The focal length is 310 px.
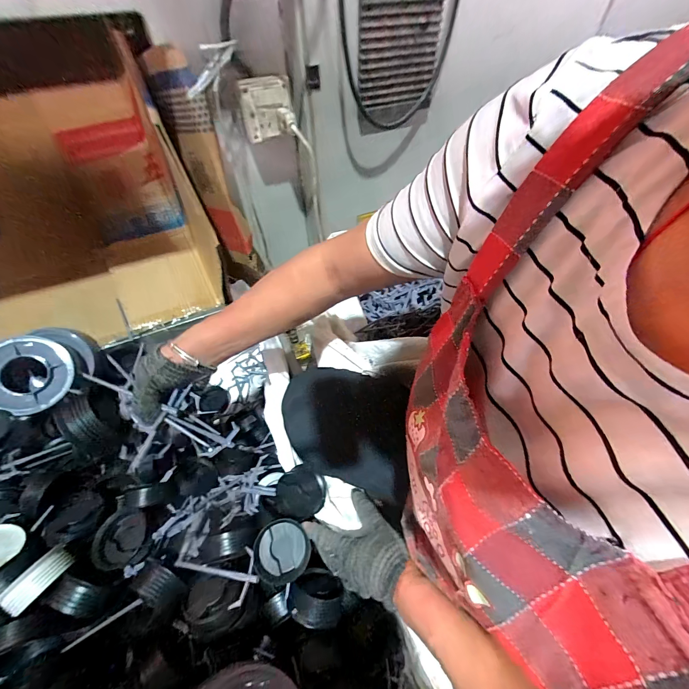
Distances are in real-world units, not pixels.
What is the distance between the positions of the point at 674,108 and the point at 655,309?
3.74 inches

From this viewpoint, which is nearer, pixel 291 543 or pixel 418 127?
pixel 291 543

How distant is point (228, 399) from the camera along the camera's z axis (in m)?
0.796

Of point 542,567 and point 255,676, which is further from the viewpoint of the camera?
point 255,676

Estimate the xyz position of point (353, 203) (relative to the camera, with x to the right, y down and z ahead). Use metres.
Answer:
(0.019, -0.320, 0.715)

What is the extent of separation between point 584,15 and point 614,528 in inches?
37.60

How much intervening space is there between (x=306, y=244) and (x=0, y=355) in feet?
2.127

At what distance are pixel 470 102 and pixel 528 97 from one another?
0.602 metres

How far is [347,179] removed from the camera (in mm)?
663

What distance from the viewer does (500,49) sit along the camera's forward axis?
60.4cm

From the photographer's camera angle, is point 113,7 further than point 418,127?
No

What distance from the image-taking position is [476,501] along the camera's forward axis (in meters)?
0.169

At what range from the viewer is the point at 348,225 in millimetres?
765

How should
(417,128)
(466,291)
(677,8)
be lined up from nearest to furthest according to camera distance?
(466,291)
(417,128)
(677,8)

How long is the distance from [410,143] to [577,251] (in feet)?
1.954

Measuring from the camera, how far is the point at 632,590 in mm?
131

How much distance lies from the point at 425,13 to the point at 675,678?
0.755m

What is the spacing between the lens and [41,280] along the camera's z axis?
29.91 inches

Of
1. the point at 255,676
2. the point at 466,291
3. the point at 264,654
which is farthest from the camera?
the point at 264,654

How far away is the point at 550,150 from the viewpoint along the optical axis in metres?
0.178

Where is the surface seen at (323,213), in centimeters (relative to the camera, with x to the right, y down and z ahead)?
(-4.7, -29.9, 72.2)

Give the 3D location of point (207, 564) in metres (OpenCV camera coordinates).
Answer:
(-0.186, 0.298, 0.426)

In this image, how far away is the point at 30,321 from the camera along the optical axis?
0.725m
